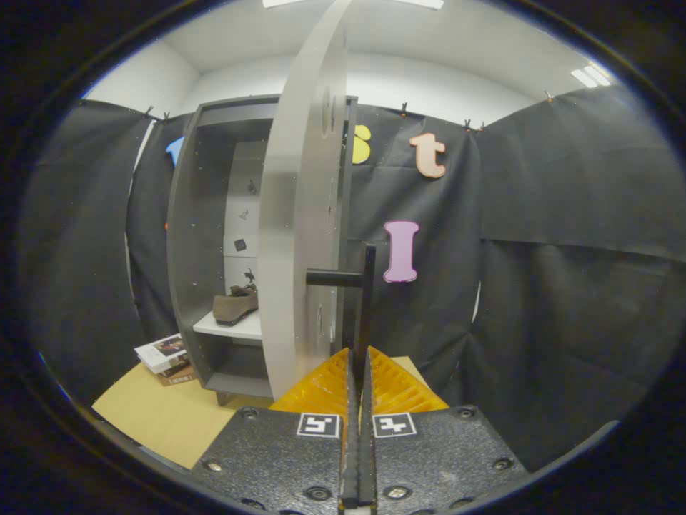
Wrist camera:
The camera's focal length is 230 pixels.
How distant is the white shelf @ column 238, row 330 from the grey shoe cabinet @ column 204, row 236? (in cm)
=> 29.5
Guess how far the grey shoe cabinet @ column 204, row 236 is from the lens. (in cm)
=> 54.7
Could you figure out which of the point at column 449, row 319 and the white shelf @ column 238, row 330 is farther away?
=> point at column 449, row 319
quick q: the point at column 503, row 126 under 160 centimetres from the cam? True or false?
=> true
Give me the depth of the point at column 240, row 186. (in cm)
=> 68.6
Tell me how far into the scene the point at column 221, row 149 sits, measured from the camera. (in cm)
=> 54.8
